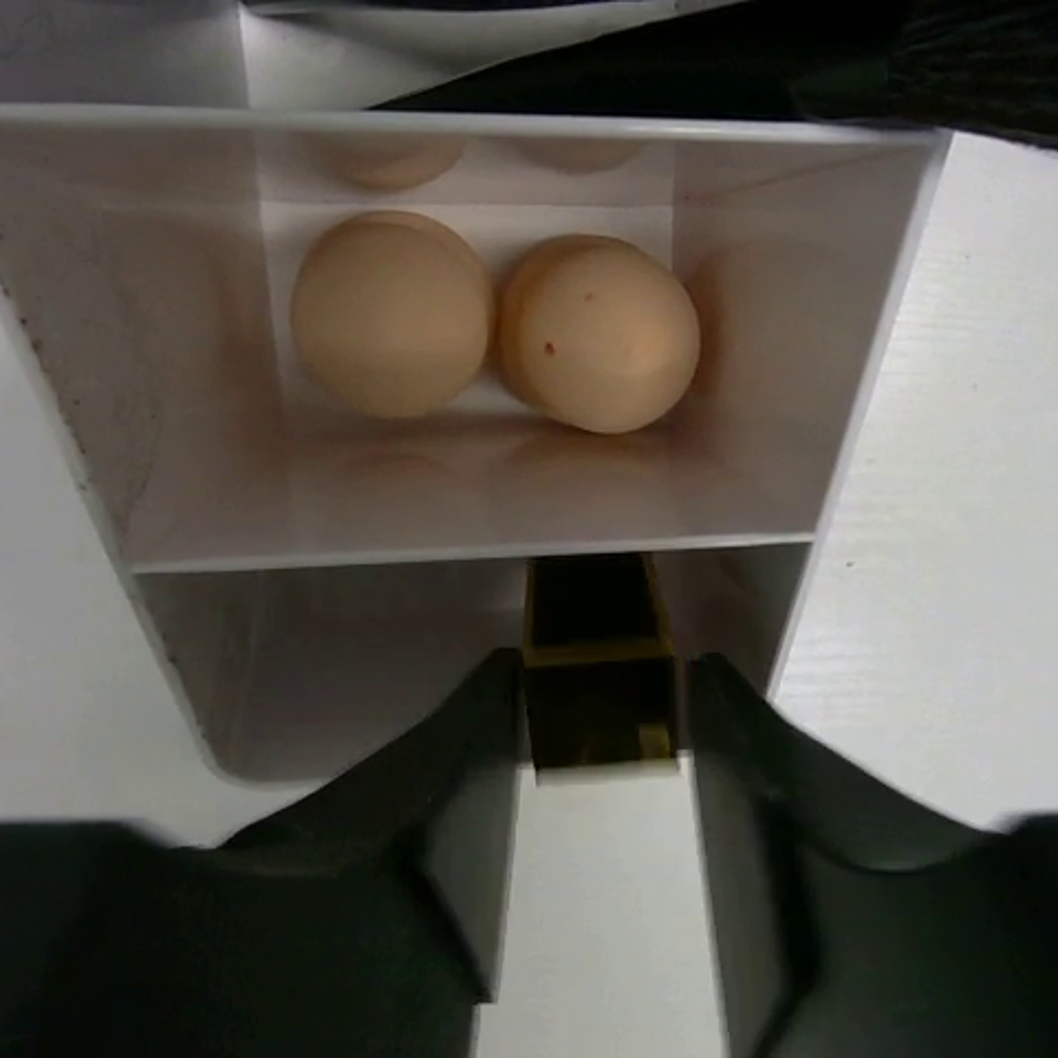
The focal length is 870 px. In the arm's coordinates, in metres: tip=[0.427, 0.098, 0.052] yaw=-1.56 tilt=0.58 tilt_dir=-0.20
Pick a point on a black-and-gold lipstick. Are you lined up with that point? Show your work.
Black-and-gold lipstick: at (600, 691)
Where the gripper would land: (603, 665)
Error right in the image ≈ -0.003 m
Error up in the image ≈ 0.003 m
Image right, in the arm's axes = (cos(yaw), sin(yaw)) = (cos(-1.56), sin(-1.56)) = (0.011, -1.000)
Image up, in the arm's axes = (-sin(yaw), cos(yaw)) = (1.000, 0.011)
Move = error right × image right + error up × image up = -0.003 × (0.011, -1.000) + 0.003 × (1.000, 0.011) = (0.003, 0.003) m
Goal = tip + move = (0.427, 0.098) + (0.003, 0.003) = (0.430, 0.101) m
Length of the move = √(0.003² + 0.003²) = 0.004 m
Lined up (within 0.02 m)? 0.004 < 0.02, so yes
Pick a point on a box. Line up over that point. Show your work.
Box: at (792, 353)
Where the gripper would land: (603, 665)
Error right in the image ≈ 0.027 m
Error up in the image ≈ 0.053 m
Image right, in the arm's axes = (cos(yaw), sin(yaw)) = (cos(-1.56), sin(-1.56)) = (0.011, -1.000)
Image up, in the arm's axes = (-sin(yaw), cos(yaw)) = (1.000, 0.011)
Move = error right × image right + error up × image up = 0.027 × (0.011, -1.000) + 0.053 × (1.000, 0.011) = (0.053, -0.026) m
Goal = tip + move = (0.427, 0.098) + (0.053, -0.026) = (0.480, 0.072) m
Length of the move = √(0.053² + (-0.026)²) = 0.059 m
Lined up before the move (within 0.02 m)? 0.059 ≥ 0.02, so no
